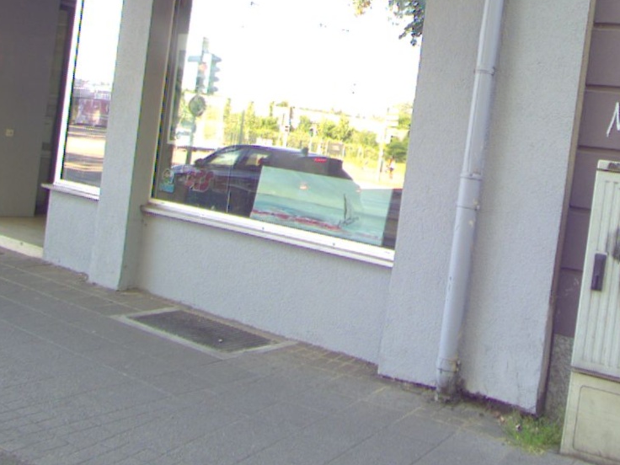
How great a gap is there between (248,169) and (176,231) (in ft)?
11.8

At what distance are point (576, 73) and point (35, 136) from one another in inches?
279

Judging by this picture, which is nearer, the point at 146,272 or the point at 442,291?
the point at 442,291

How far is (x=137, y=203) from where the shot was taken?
6.66 m

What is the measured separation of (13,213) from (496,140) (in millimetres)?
6698

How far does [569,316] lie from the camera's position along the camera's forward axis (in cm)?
425

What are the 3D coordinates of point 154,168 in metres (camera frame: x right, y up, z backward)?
(-1.22, 0.50, -6.72)

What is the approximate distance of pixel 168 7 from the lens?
21.4 feet

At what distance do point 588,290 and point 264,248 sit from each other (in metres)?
2.59

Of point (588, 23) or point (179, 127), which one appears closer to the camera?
point (588, 23)

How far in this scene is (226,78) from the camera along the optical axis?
6.25 m

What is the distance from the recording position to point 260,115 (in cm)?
1009

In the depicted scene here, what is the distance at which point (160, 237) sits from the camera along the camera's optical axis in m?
6.61

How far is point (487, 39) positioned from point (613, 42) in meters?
0.66

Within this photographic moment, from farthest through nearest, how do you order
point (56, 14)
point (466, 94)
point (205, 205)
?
point (56, 14)
point (205, 205)
point (466, 94)

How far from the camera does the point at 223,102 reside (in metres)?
6.24

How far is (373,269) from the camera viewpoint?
5.24 metres

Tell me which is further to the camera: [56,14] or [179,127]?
[56,14]

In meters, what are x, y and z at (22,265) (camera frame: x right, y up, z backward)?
(-2.45, -0.26, -7.47)

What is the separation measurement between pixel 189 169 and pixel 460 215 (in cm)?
336

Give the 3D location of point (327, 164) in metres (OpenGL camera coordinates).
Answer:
(0.23, 0.80, -10.16)

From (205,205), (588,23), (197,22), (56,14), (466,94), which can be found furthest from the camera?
(56,14)

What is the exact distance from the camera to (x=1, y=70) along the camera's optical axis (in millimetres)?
9223
